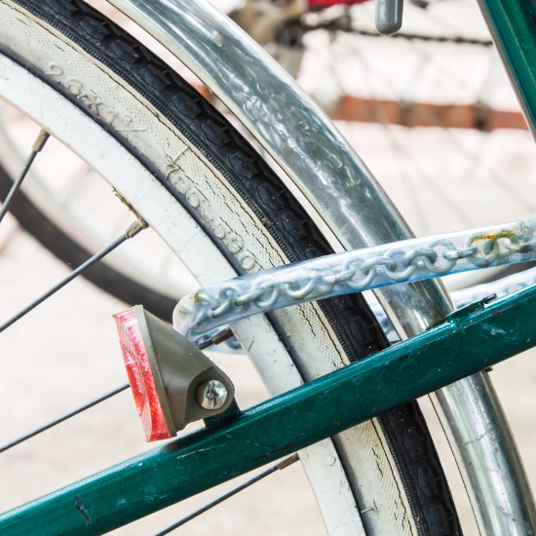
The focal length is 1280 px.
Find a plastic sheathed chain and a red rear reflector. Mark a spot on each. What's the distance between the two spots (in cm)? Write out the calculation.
Plastic sheathed chain: at (392, 264), depth ≈ 57.1 cm
Red rear reflector: at (140, 375), depth ≈ 58.2 cm
Offset across the image ≈ 12.5 cm
Depth offset = 58.2 - 57.1 = 1.1 cm
Total distance = √(offset across the image² + depth offset²) = √(12.5² + 1.1²) = 12.5 cm
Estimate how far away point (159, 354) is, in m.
0.580
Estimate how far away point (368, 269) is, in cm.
57.4
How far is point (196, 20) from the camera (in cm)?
59.3
